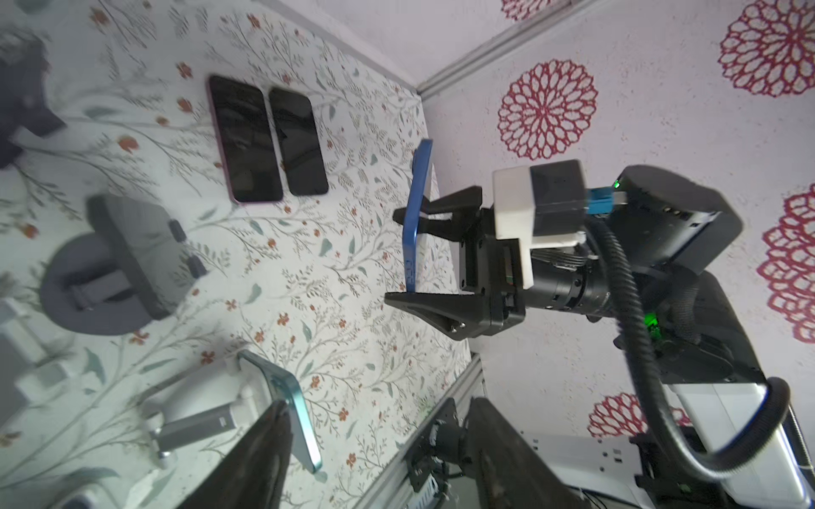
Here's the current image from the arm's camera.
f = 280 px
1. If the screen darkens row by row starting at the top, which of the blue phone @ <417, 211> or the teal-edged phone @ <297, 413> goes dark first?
the blue phone
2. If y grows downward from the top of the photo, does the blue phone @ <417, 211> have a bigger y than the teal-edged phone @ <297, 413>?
no
